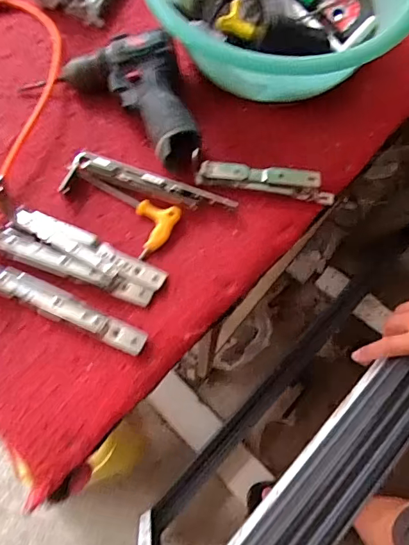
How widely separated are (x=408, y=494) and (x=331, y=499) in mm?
823

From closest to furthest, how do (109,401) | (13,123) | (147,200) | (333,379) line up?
1. (109,401)
2. (147,200)
3. (13,123)
4. (333,379)

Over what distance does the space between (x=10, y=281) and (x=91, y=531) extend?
0.96 metres

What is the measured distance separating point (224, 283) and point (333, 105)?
0.28 metres

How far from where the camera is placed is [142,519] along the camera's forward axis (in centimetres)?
99.1

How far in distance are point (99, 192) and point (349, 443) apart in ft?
1.35

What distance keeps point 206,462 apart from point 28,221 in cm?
86.3

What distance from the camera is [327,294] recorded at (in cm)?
133.4

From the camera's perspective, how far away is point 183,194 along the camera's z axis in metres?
0.47

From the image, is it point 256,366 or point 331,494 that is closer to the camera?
point 331,494

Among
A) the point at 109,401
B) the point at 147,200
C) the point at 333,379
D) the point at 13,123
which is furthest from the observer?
the point at 333,379

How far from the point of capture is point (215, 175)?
0.48 meters

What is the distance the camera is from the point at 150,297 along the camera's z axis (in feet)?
1.45

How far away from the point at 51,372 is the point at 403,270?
4.054ft

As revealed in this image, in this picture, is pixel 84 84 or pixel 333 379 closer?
pixel 84 84

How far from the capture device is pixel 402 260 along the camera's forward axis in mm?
1373

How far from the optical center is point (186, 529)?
3.617 ft

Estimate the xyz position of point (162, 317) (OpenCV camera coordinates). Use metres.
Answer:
(-0.043, 0.045, 0.439)

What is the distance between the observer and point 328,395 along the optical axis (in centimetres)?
123.1

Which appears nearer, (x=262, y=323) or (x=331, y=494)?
(x=331, y=494)

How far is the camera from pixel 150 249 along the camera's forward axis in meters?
0.46

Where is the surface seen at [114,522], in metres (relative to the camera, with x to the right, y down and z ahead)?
(-0.241, 0.671, 1.153)

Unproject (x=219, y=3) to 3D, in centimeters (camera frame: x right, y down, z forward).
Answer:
(2.0, -35.1, 56.2)
